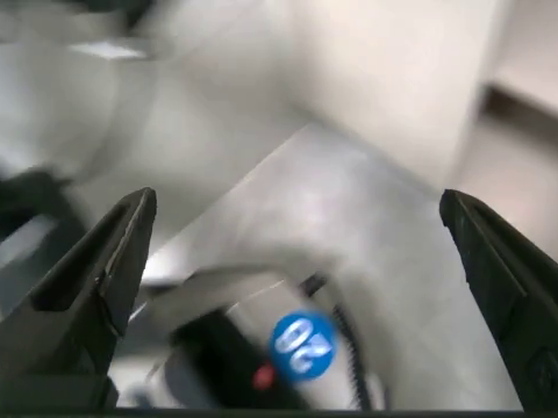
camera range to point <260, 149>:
38.7 inches
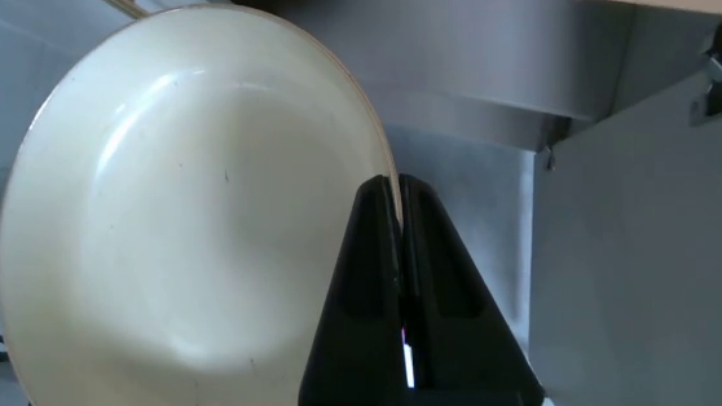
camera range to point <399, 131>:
38.4 inches
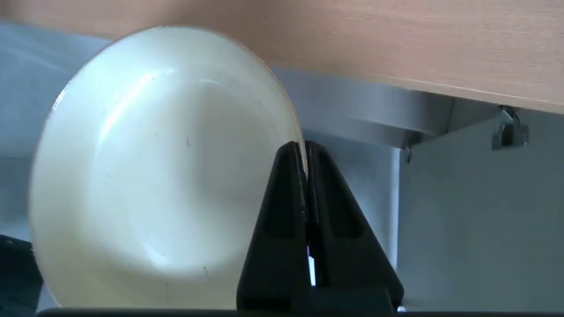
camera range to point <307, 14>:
8.8 inches
